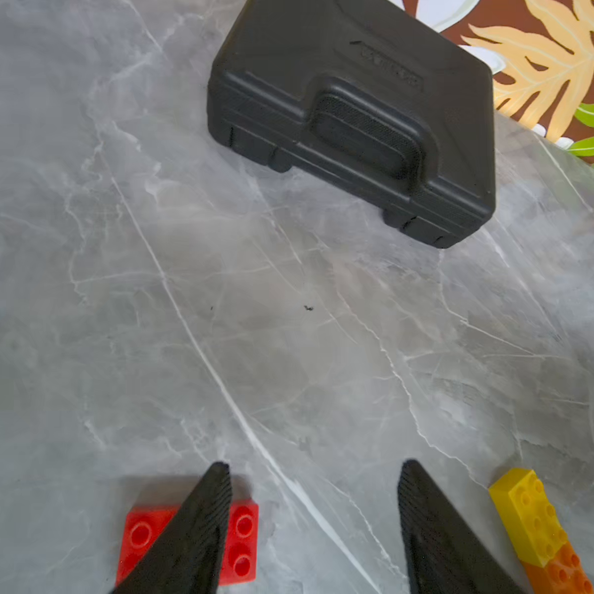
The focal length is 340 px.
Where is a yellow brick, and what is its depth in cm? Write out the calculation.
Location: (537, 534)
Opposite edges: (506, 528), (552, 506)
Span in pixels = sqrt((552 - 506)**2 + (528 - 506)**2) = 51 px
Actual span ~ 3.7 cm
Depth = focal length * actual span / span in pixels = 340 * 3.7 / 51 = 24.7 cm
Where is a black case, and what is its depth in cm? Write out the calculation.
Location: (344, 92)
Opposite edges: (228, 35), (493, 163)
Span in pixels = sqrt((493 - 228)**2 + (163 - 35)**2) = 294 px
Actual span ~ 22.0 cm
Depth = focal length * actual span / span in pixels = 340 * 22.0 / 294 = 25.4 cm
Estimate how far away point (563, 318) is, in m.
0.349
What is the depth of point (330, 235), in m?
0.278
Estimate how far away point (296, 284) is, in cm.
25.2
